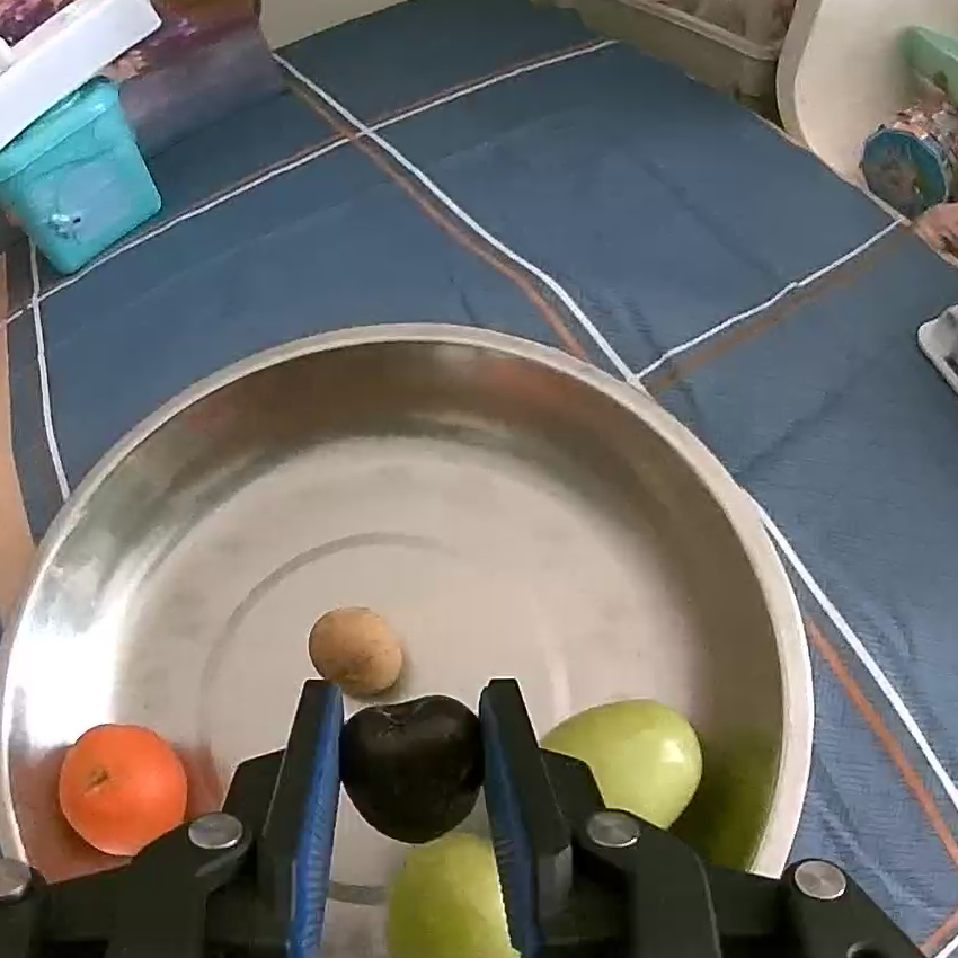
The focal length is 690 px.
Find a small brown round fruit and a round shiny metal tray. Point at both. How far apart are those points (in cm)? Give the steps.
Small brown round fruit: pixel (352, 646), depth: about 19.6 cm
Round shiny metal tray: pixel (521, 508), depth: about 22.5 cm
Difference in the image plane: about 6.7 cm
Depth difference = 22.5 - 19.6 = 2.9 cm
Straight-line distance = sqrt(difference in the image plane^2 + depth difference^2) = sqrt(6.7^2 + 2.9^2) = 7.3 cm
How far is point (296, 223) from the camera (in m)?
0.316
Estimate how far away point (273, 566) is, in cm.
23.6
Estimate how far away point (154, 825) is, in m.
0.179
